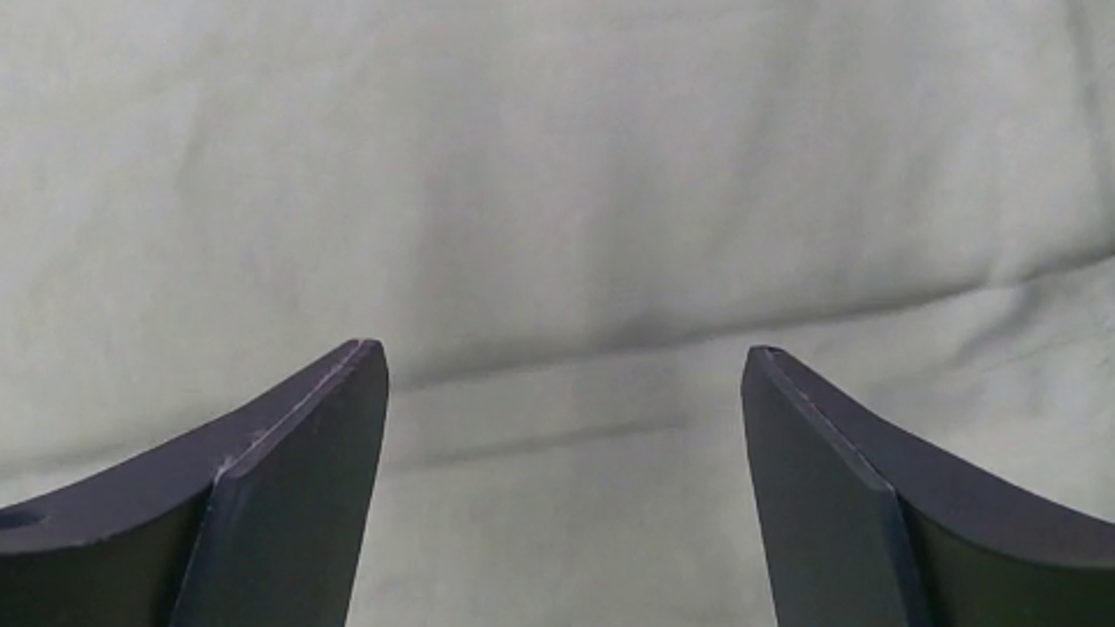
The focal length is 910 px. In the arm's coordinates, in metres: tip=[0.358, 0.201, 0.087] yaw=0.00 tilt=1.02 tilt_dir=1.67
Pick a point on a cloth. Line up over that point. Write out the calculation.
Cloth: at (567, 54)
Spot straight below the gripper: (607, 376)
Offset right in the image ≈ -0.009 m
Offset up in the image ≈ 0.080 m
Image right, in the arm's axes = (cos(yaw), sin(yaw)) = (cos(0.00), sin(0.00)) = (1.000, 0.000)
Image up, in the arm's axes = (-sin(yaw), cos(yaw)) = (0.000, 1.000)
Move = offset right × image right + offset up × image up = -0.009 × (1.000, 0.000) + 0.080 × (0.000, 1.000) = (-0.009, 0.080) m
Goal = tip + move = (0.358, 0.201) + (-0.009, 0.080) = (0.349, 0.281) m
Length of the move = √((-0.009)² + 0.080²) = 0.081 m
Lined up already (within 0.02 m)? 0.081 ≥ 0.02, so no
